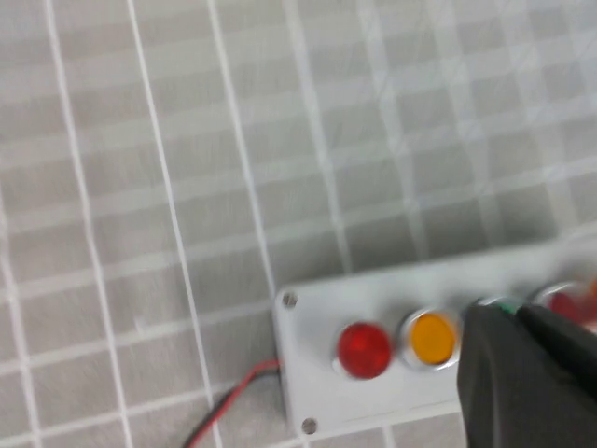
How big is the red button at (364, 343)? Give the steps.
Actual size ≈ 2.6 cm
Edge pixels: (364, 323), (364, 378)
Apparent size = 378 − 323 = 55 px
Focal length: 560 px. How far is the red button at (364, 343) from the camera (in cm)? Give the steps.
Depth = focal length × actual size / apparent size = 560 × 2.6 / 55 = 26.5 cm
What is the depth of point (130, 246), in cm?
36.0
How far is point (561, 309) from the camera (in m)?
0.295
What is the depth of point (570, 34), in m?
0.416
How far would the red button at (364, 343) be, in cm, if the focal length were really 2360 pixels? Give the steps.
Depth = focal length × actual size / apparent size = 2360 × 2.6 / 55 = 111.6 cm
